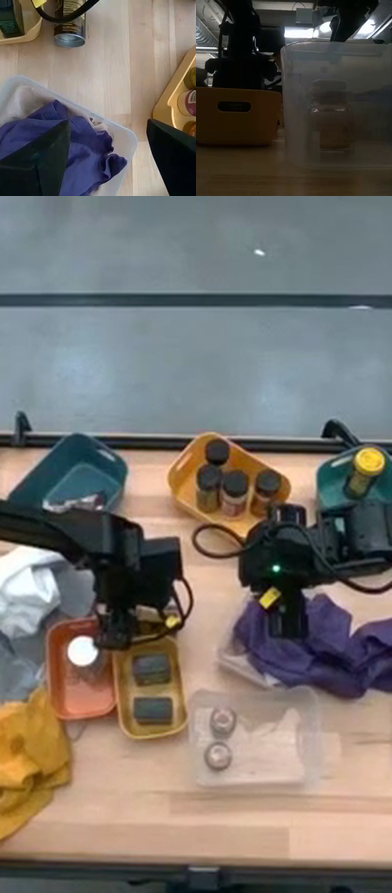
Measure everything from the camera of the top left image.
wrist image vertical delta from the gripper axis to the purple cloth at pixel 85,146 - Down 3.2 inches
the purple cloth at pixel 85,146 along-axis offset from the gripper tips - 3.7 inches
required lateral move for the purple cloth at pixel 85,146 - Left
